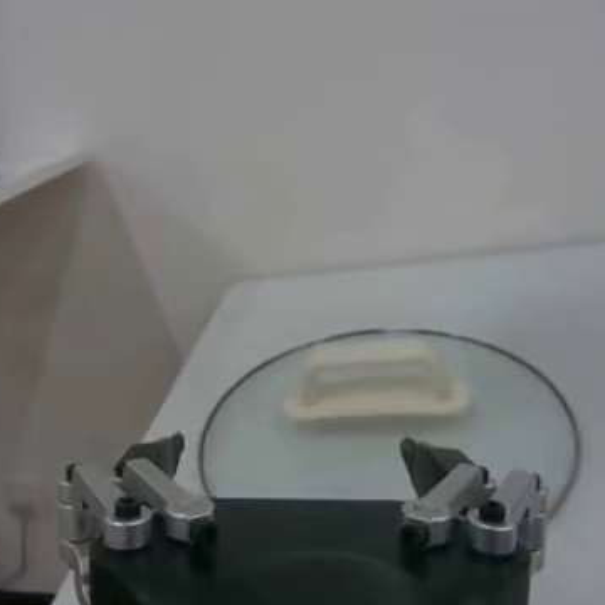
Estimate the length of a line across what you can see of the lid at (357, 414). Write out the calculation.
True size ≈ 28.6 cm
Endpoints: (215, 409), (574, 423)
Size in pixels = √((574 − 215)² + (423 − 409)²) = 359 px
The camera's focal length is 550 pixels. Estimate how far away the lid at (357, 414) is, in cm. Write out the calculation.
Distance from the camera = focal length × true size ÷ size in pixels = 550 × 28.6 ÷ 359 = 43.8 cm
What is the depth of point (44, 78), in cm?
69.9
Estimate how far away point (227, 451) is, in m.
0.444
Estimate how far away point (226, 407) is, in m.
0.496
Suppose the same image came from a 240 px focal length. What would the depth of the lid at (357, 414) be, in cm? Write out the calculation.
Distance from the camera = focal length × true size ÷ size in pixels = 240 × 28.6 ÷ 359 = 19.1 cm
